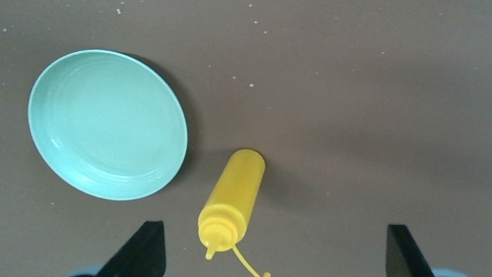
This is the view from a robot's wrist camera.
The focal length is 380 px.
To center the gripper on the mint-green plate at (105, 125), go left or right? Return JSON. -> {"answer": "left"}
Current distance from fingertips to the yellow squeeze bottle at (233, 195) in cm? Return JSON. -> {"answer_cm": 23.7}
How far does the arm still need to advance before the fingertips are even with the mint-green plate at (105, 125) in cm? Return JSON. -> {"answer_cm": 32.6}
